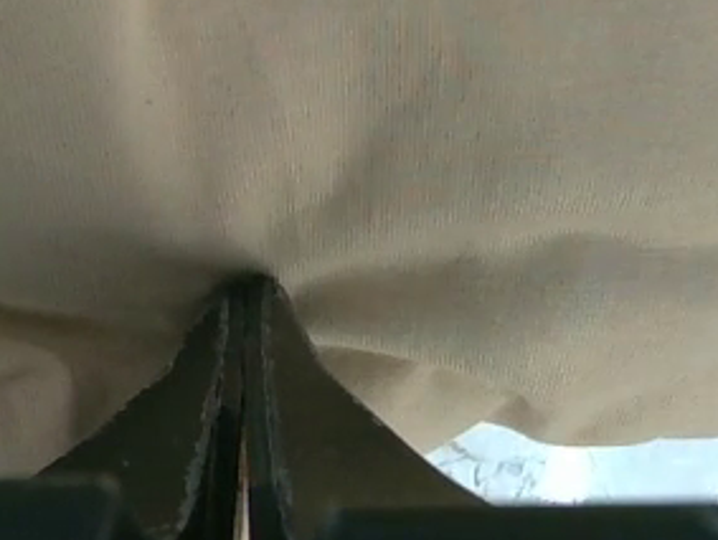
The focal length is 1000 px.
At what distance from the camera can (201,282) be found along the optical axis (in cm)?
13.6

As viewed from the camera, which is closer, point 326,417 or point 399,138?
point 326,417

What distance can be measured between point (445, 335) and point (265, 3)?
57 mm

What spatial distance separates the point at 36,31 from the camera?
111 mm

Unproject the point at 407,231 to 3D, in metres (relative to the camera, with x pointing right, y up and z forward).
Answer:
(0.006, 0.005, 0.138)

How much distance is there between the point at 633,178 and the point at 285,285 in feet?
0.167

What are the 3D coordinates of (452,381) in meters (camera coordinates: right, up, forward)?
(0.014, -0.017, 0.157)

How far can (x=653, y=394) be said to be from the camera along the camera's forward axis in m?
0.168

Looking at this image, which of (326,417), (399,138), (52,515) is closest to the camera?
(52,515)

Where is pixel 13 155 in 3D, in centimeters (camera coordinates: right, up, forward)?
(-4.2, 1.4, 11.6)

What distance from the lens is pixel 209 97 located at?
12.1cm

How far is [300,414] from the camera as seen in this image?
0.098 metres

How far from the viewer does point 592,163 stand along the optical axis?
139mm

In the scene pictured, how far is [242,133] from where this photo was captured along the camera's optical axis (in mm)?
124

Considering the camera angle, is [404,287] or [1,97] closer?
[1,97]

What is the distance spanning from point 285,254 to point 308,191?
0.034 feet

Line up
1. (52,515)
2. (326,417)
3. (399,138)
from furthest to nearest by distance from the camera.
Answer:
(399,138), (326,417), (52,515)

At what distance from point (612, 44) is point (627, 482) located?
112 millimetres

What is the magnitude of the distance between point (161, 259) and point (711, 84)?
0.079 m

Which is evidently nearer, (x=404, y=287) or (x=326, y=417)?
(x=326, y=417)

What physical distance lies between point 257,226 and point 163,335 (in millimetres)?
22

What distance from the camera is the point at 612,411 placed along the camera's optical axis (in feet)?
0.554

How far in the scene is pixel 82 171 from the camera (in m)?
0.119
